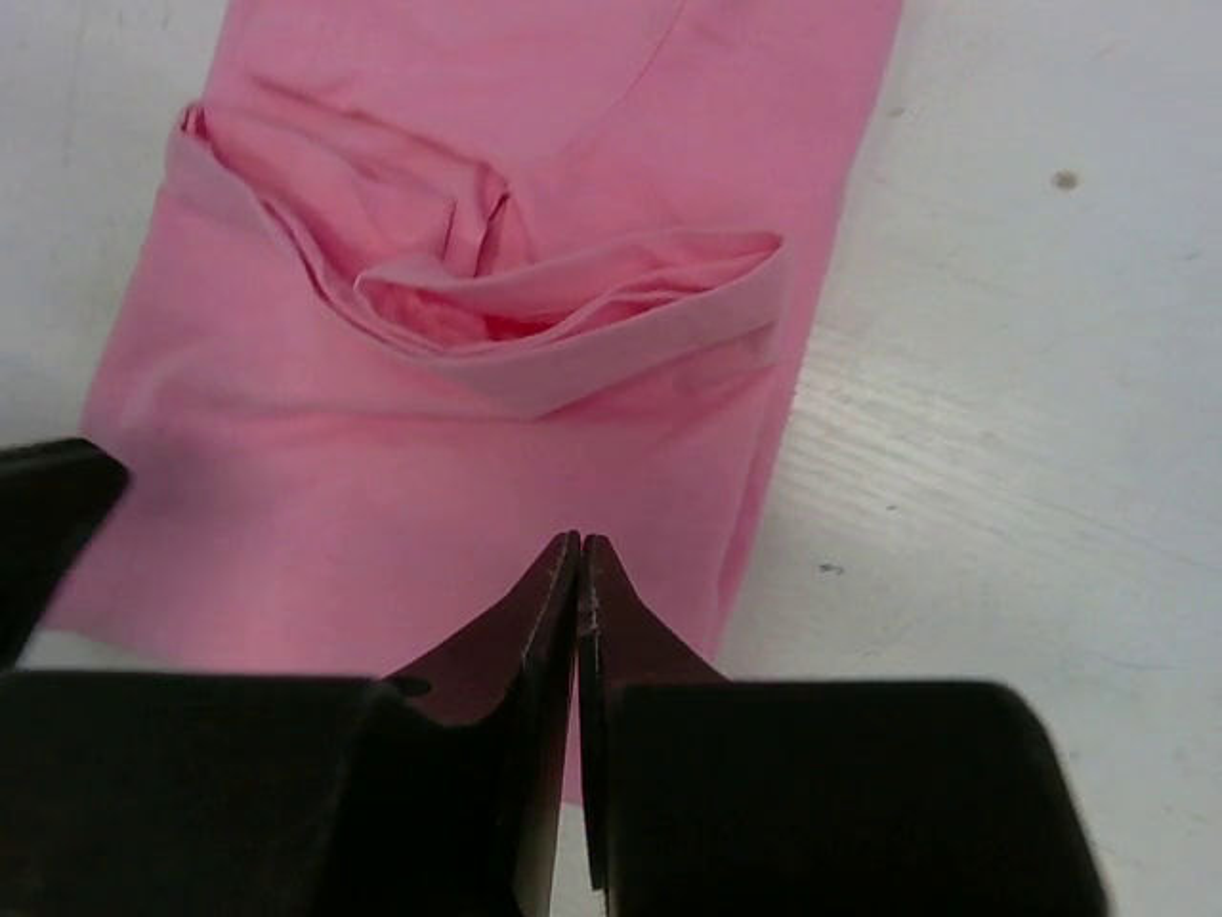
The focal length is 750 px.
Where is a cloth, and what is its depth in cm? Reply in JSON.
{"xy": [472, 295], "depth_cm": 24.1}
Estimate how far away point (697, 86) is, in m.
0.247
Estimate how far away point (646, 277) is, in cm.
23.4
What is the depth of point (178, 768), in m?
0.032
